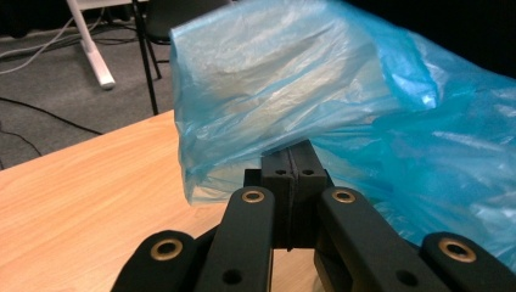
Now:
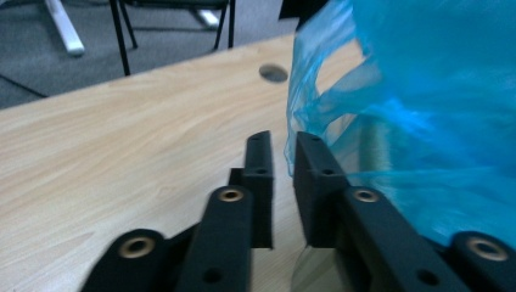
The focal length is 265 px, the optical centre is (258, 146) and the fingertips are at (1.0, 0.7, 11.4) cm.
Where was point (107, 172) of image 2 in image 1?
[152, 196]
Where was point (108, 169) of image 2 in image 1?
[153, 194]
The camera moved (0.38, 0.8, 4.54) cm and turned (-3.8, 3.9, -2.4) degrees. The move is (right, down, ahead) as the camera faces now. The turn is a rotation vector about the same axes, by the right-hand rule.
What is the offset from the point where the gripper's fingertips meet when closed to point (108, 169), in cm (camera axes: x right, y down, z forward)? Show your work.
Match in image 1: (153, 194)
Lens distortion: small
Corrected for the turn = (153, 194) rotated by (3.8, -3.9, 2.4) degrees = (131, 172)
Shift in x = 131 − 108 = 23 px
Pixels from centre = 131 − 258 = -127 px
Depth = (focal length × move right − pixels from centre × move ahead) / shift = (265 × 0.38 − (-127) × 4.54) / 23 = (100.7 − (-576.58)) / 23 = 677.28 / 23 = 29.4 cm
Right of the camera = (x − centre x) × depth / focal length = (108 − 258) × 29.4 / 265 = -16.6 cm
Down from the camera = (y − centre y) × depth / focal length = (169 − 146) × 29.4 / 265 = 2.6 cm
From the fingertips = (right, down, depth) − fingertips = (-16.6, 2.6, 29.4) − (1.0, 0.7, 11.4) = (-17.6, 1.9, 18.0) cm
If I closed now, would that point be between the fingertips? no
